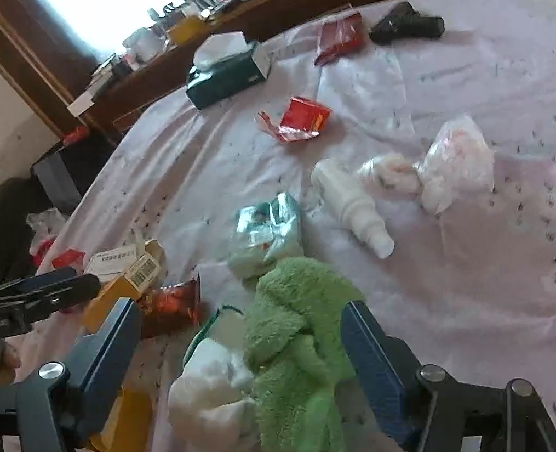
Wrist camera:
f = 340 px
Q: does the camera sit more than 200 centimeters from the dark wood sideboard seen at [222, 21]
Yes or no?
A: no
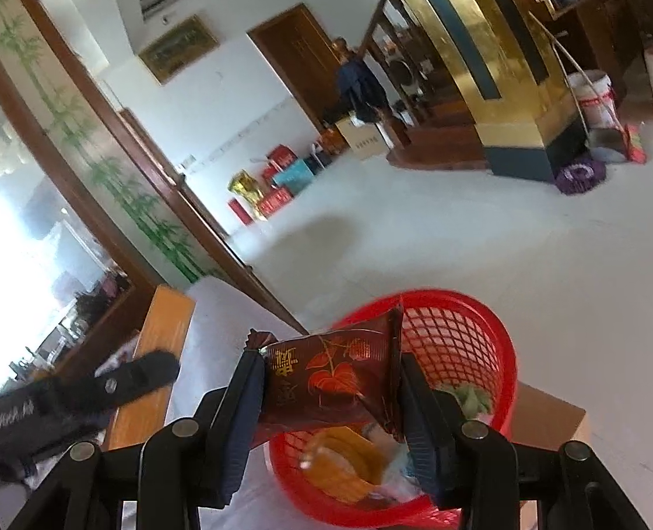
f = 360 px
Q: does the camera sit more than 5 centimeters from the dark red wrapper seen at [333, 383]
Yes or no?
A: yes
